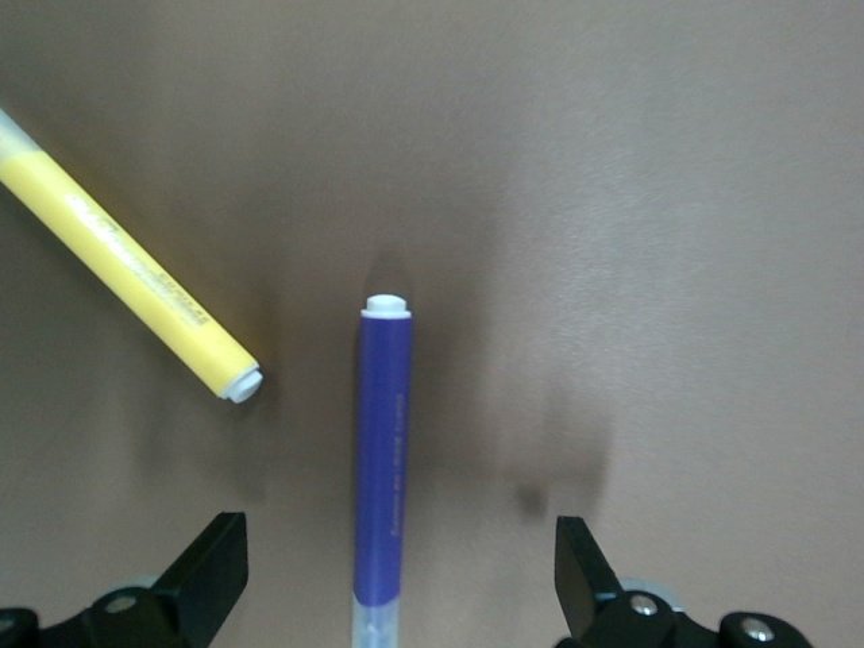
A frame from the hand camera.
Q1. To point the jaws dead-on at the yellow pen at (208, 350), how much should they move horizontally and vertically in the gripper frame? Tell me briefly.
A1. Translate 5.9 centimetres to the left and 5.6 centimetres up.

